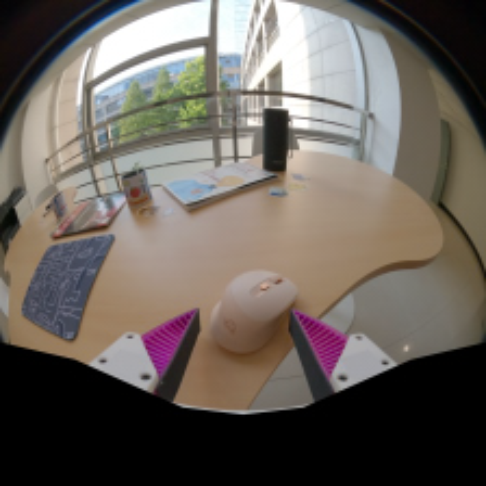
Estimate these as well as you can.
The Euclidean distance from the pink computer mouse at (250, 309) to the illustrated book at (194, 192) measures 362 mm.
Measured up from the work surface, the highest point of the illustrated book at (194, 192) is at 15 mm.
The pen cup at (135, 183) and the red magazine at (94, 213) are 182 mm apart.
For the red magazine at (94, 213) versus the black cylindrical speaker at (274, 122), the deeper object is the black cylindrical speaker.
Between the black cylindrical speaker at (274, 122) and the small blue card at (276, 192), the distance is 242 mm.
